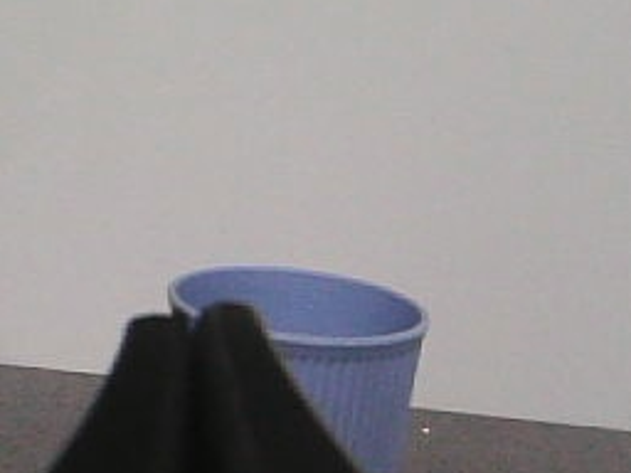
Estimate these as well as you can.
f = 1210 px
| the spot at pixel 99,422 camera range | 9.0 cm. |
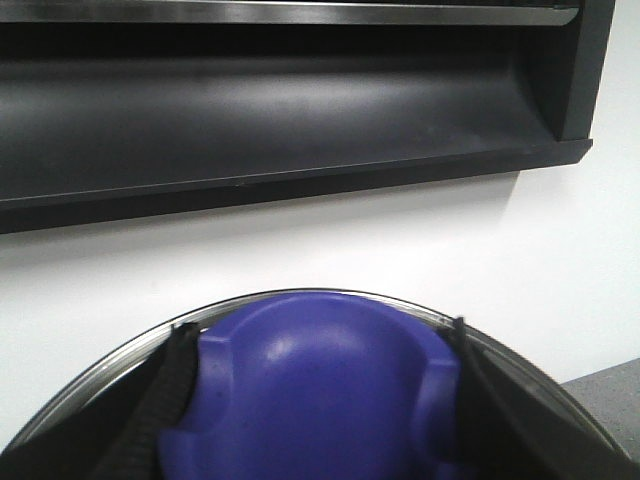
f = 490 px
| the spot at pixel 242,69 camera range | 35.9 cm. |
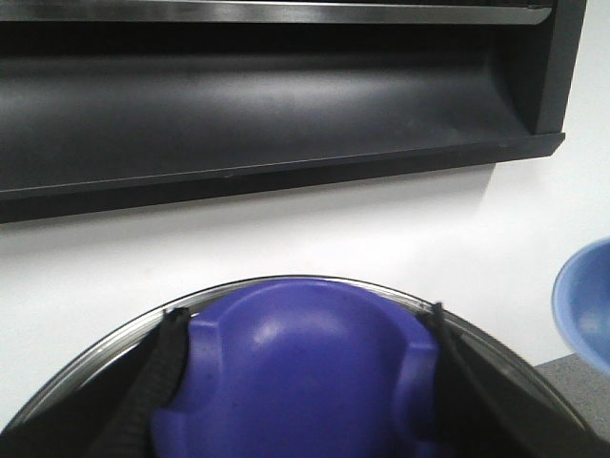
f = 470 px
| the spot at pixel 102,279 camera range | 38.5 cm. |
